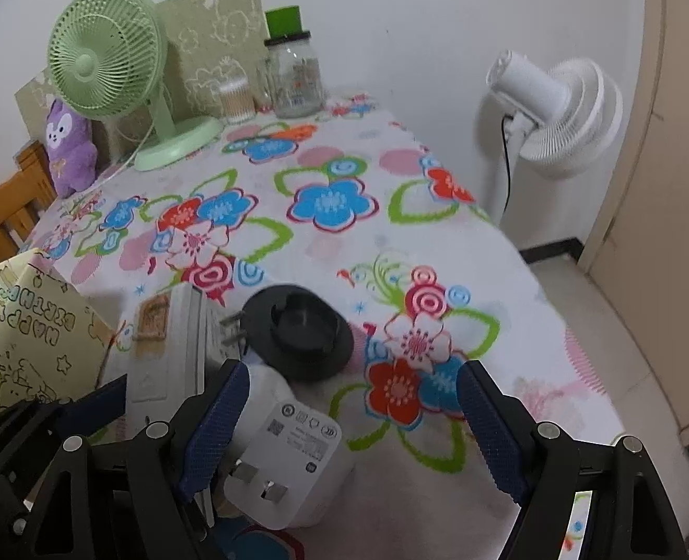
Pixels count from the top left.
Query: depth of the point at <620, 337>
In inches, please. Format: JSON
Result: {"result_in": 33.6}
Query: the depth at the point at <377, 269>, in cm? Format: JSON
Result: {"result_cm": 22.4}
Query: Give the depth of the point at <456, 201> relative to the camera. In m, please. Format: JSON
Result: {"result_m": 0.269}
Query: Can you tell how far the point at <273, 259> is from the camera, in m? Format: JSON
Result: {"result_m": 0.242}
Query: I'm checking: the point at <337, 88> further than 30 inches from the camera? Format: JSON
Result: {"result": false}
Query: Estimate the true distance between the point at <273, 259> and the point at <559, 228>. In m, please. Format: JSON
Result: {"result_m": 1.160}
